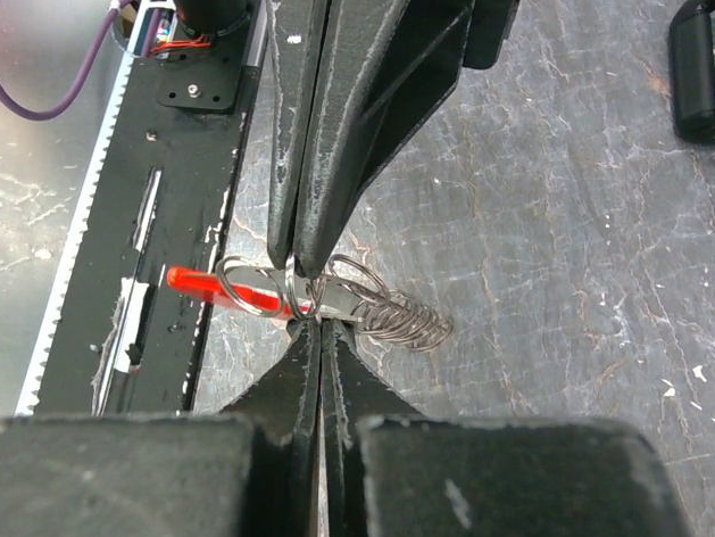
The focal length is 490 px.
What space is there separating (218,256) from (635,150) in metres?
0.34

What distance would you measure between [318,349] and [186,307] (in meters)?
0.28

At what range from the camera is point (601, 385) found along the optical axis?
349mm

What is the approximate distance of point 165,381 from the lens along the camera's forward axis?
0.36m

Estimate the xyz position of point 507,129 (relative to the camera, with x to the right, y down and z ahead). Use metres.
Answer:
(0.121, -0.113, 0.407)

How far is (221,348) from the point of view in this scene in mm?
363

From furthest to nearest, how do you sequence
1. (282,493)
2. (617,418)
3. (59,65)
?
(59,65)
(617,418)
(282,493)

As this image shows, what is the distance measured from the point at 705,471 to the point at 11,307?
51.5cm

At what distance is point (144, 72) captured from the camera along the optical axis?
43.0cm

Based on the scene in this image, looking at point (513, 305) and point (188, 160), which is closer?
point (513, 305)

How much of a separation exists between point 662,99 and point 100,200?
46.7 cm

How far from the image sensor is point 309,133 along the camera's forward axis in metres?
0.11

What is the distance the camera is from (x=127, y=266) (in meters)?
0.38

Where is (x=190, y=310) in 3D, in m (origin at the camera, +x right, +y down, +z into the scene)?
(-0.129, 0.032, 0.371)

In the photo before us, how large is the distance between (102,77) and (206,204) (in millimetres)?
167

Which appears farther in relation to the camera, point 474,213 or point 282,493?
point 474,213

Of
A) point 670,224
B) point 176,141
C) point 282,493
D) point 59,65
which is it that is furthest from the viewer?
point 59,65

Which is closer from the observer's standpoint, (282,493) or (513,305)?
(282,493)

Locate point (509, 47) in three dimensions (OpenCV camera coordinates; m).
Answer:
(0.130, -0.190, 0.430)

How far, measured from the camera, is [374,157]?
0.14 metres

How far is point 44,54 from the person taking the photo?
0.44 metres

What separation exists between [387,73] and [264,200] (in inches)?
11.44

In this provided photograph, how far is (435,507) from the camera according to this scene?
0.099 feet
